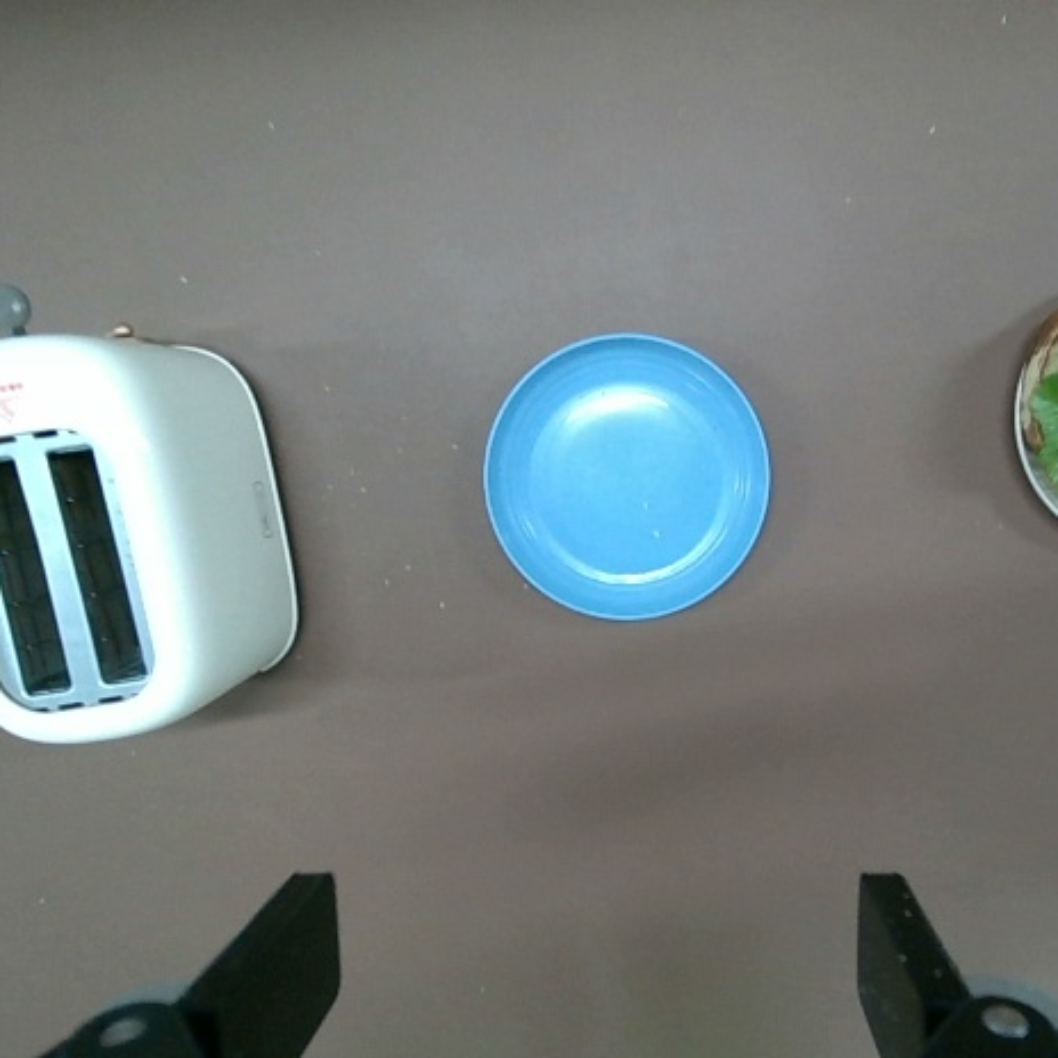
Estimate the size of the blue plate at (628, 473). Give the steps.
Actual span ≈ 20.0 cm
Opposite edges: (563, 604), (691, 349)
Span in the image = √((691 − 563)² + (604 − 349)²) = 285 px
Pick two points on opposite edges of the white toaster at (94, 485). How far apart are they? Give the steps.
Actual span ≈ 21.5 cm
Opposite edges: (65, 337), (144, 730)
Span in the image = √((144 − 65)² + (730 − 337)²) = 401 px
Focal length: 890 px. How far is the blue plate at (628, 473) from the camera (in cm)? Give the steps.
Depth = focal length × actual span ÷ span in the image = 890 × 20.0 ÷ 285 = 62.5 cm
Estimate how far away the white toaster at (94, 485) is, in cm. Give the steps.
Depth = focal length × actual span ÷ span in the image = 890 × 21.5 ÷ 401 = 47.7 cm
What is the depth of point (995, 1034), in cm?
10.1
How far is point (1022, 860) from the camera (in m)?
0.698
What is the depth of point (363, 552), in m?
0.639
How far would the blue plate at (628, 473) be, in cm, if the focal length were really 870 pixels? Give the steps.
Depth = focal length × actual span ÷ span in the image = 870 × 20.0 ÷ 285 = 61.1 cm
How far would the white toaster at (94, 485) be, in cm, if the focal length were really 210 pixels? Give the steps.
Depth = focal length × actual span ÷ span in the image = 210 × 21.5 ÷ 401 = 11.3 cm
